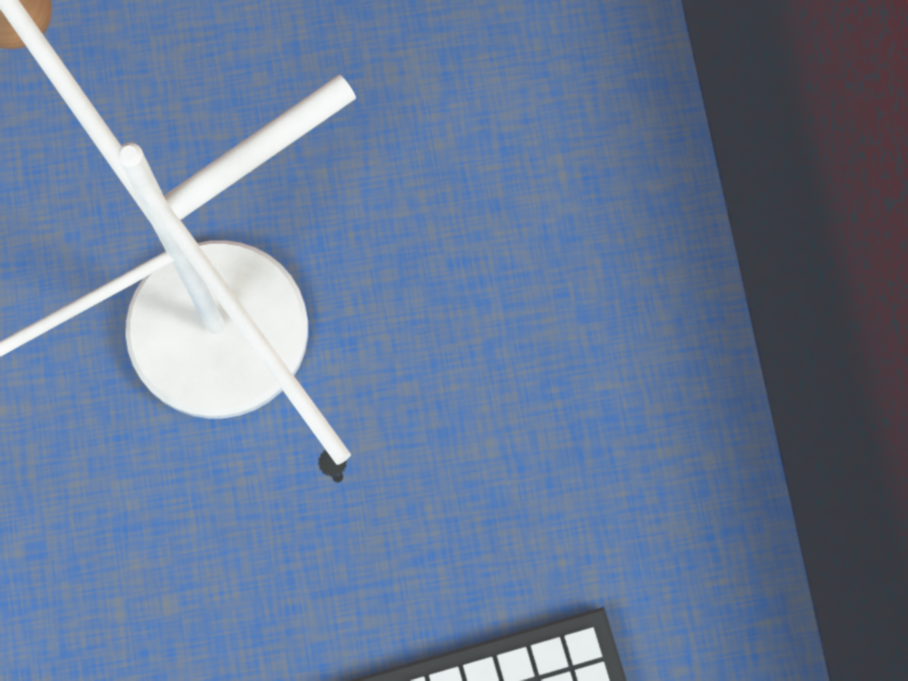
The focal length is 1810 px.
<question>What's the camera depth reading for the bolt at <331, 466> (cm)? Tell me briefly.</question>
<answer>It's 75.2 centimetres away.</answer>
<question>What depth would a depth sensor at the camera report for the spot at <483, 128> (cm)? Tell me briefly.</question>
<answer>It's roughly 106.3 centimetres from the lens.</answer>
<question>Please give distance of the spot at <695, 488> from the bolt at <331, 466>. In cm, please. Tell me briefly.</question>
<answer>Just about 32.0 centimetres.</answer>
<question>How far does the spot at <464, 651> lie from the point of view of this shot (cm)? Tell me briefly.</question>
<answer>The depth is 97.4 centimetres.</answer>
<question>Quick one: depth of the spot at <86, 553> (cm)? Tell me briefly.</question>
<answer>100.1 centimetres from the camera.</answer>
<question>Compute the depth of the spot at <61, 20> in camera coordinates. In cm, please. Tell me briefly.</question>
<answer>107.9 centimetres or so.</answer>
